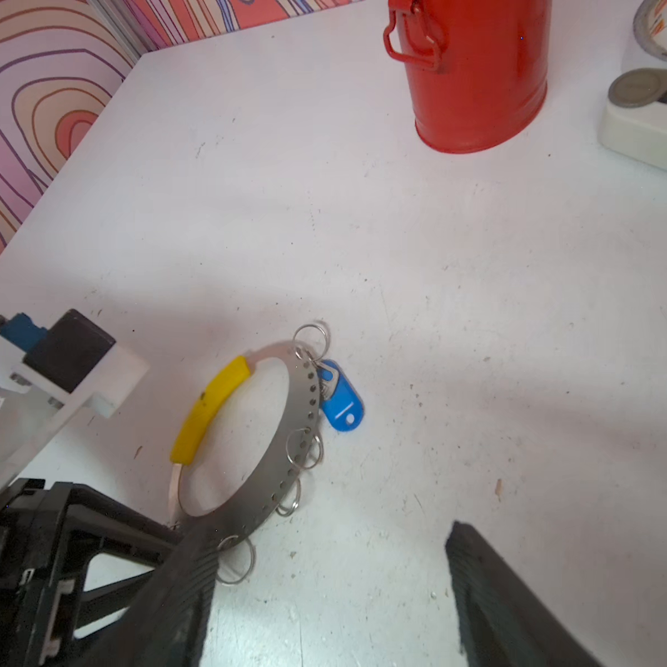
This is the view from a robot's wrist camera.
Q1. From the camera's view, is the claim 'the yellow segment is not left of the blue tag at pixel (x=343, y=406)' mistaken?
A1. Yes.

Q2. With the picture turned half a revolution, where would the yellow segment lie relative to the gripper, left or right?
A2. Right.

